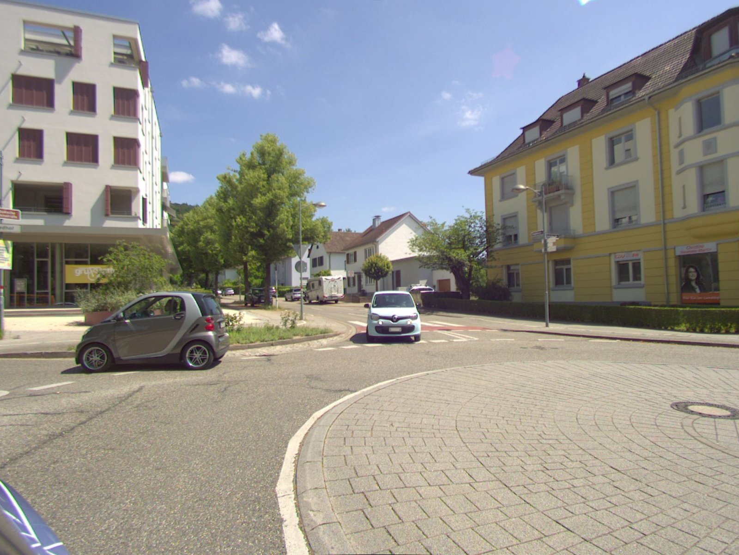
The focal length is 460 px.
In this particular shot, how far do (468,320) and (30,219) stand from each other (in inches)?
951

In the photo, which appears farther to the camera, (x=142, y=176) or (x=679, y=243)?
(x=142, y=176)

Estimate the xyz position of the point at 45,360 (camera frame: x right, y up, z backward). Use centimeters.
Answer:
(-733, -184, -1065)

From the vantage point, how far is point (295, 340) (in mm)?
14170

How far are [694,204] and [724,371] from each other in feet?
52.7

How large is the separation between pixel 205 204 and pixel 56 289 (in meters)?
43.1

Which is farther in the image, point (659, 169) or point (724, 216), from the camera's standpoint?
point (659, 169)

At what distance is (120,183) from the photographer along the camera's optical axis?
27.1m

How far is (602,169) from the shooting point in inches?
1019

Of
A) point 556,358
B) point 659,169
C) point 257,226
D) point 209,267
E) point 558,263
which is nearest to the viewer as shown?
point 556,358

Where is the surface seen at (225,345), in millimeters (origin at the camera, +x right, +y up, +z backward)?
(-2803, -1291, -9043)

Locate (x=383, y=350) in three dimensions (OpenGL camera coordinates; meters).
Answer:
(0.36, -1.87, -12.24)

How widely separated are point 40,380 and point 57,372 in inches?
41.1

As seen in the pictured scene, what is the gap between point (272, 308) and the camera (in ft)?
108

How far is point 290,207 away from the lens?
112 feet

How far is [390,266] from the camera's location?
46045mm

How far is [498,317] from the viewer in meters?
24.6

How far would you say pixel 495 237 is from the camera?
30298 mm

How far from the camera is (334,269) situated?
232 ft

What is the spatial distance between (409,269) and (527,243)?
1824 centimetres

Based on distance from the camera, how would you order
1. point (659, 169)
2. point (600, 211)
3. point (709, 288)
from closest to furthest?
1. point (709, 288)
2. point (659, 169)
3. point (600, 211)

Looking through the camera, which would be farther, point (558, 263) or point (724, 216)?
point (558, 263)

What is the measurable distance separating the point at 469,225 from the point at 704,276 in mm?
13774
